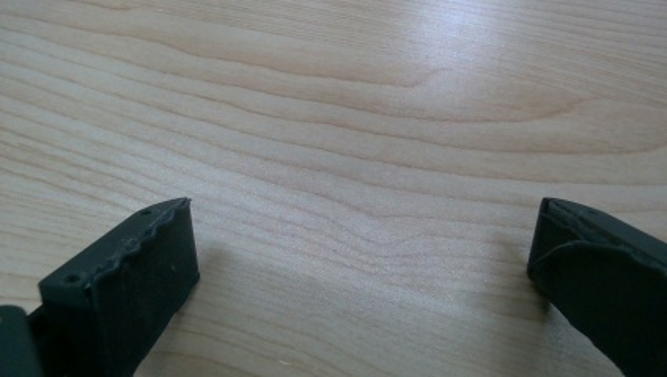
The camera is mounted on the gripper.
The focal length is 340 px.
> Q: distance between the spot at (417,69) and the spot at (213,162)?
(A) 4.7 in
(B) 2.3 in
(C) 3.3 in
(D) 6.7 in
C
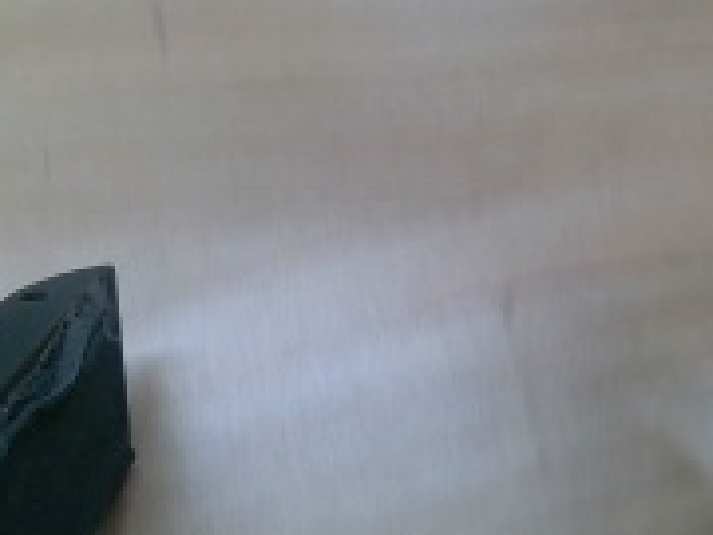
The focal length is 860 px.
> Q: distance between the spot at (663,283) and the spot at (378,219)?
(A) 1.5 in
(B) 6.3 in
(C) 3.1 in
A
